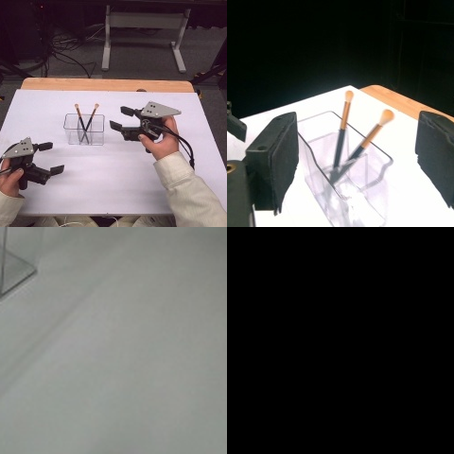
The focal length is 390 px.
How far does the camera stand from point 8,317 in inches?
8.96

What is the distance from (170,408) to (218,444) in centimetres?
2.8

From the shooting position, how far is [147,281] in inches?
11.32

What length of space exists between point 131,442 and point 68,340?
2.77 inches

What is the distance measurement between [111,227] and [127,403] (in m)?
0.184

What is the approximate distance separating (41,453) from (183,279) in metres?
0.182

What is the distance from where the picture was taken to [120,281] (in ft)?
0.919

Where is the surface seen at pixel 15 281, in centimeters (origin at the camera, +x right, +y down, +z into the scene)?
(-6.3, -3.7, 24.0)

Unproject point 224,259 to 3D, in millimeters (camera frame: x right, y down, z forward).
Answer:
(92, -68, 337)

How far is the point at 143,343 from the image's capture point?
0.784 ft

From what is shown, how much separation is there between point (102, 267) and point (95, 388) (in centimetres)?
11.5

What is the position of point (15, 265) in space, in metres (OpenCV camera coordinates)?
(-0.060, -0.046, 0.230)

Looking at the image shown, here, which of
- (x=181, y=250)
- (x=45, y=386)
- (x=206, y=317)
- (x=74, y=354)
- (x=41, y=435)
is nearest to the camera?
(x=41, y=435)

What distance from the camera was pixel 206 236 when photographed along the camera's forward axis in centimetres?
36.0

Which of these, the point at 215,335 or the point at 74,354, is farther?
the point at 215,335

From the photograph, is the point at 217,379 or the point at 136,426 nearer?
the point at 136,426

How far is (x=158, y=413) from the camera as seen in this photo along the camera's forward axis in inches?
8.03

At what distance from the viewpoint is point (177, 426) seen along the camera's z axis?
20.2 centimetres

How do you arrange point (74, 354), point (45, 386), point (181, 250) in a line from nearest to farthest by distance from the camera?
point (45, 386), point (74, 354), point (181, 250)

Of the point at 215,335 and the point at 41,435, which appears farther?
the point at 215,335

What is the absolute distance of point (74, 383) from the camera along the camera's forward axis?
0.204 m

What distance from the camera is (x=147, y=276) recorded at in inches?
11.52

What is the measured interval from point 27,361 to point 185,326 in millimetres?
109
